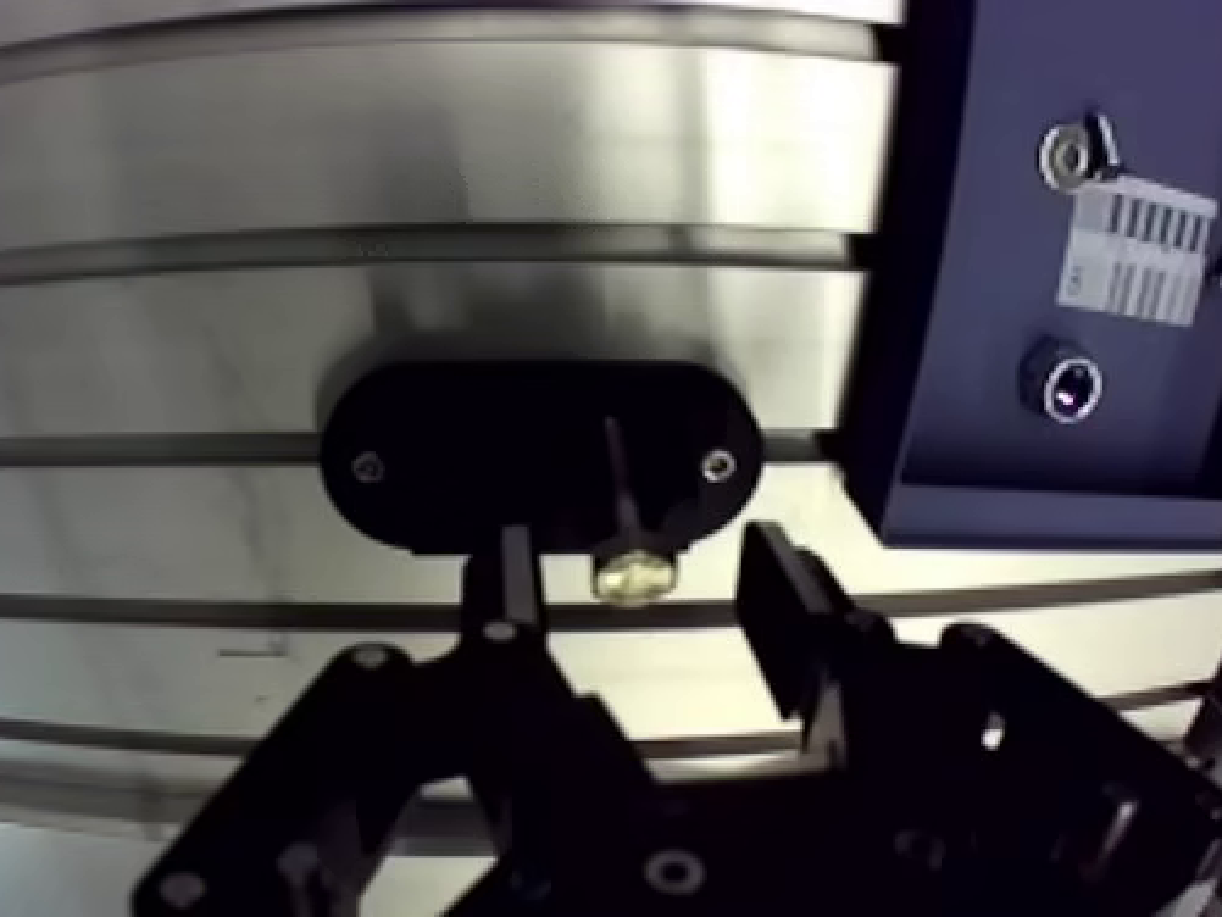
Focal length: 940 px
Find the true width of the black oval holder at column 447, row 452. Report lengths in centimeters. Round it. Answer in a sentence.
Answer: Side to side, the width of the black oval holder at column 447, row 452 is about 4 centimeters.
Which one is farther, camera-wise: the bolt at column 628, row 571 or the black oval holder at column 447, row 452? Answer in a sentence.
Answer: As for the bolt at column 628, row 571 and the black oval holder at column 447, row 452, the farther away is the black oval holder.
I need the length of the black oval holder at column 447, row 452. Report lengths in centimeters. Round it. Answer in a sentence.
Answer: The length of the black oval holder at column 447, row 452 is about 10 centimeters.
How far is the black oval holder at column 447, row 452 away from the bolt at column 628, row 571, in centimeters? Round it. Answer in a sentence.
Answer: The distance separating the black oval holder at column 447, row 452 and the bolt at column 628, row 571 is roughly 5 centimeters.
